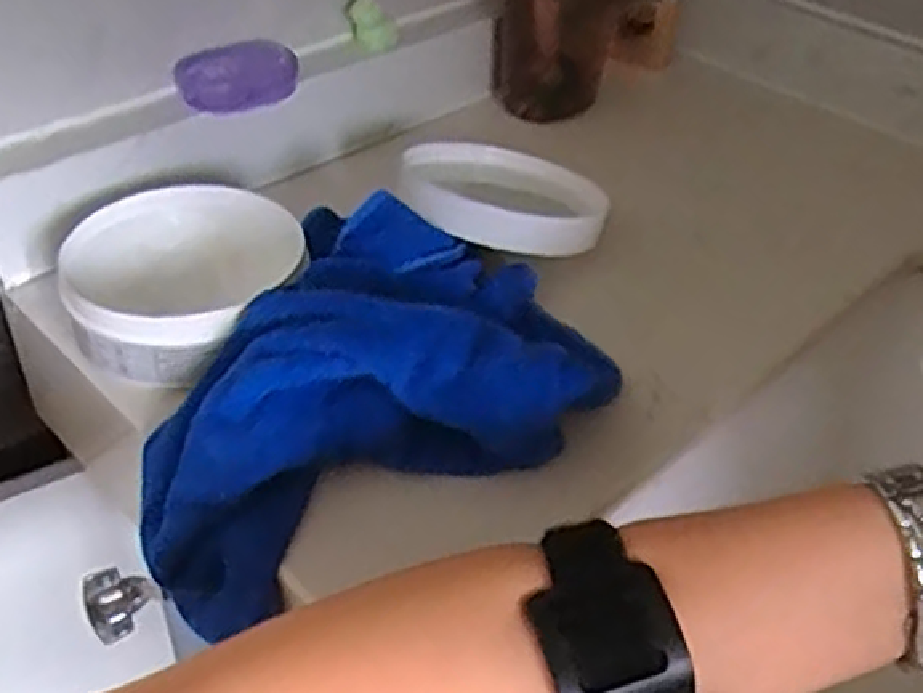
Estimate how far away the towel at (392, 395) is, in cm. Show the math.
Edge pixels: (164, 595), (528, 267)
Real size: about 19.5 cm
Size in the image = sqrt((528 - 164)^2 + (595 - 267)^2) = 490 px
Focal length: about 960 px
Depth = focal length * real size / size in the image = 960 * 19.5 / 490 = 38.2 cm
